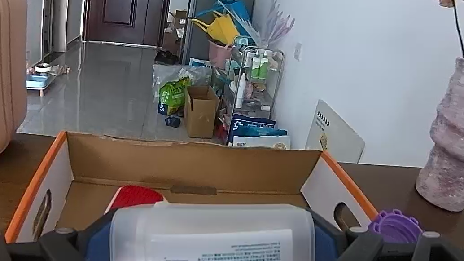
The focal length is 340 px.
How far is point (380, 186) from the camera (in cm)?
50.0
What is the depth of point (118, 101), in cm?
267.2
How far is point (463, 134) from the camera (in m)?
0.403
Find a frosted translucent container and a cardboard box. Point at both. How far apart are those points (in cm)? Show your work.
Frosted translucent container: pixel (171, 254), depth ≈ 11.0 cm
Cardboard box: pixel (201, 100), depth ≈ 215.2 cm
Difference across the image ≈ 24.6 cm
Depth difference = 215.2 - 11.0 = 204.2 cm
Distance = √(difference across the image² + depth difference²) = √(24.6² + 204.2²) = 205.7 cm
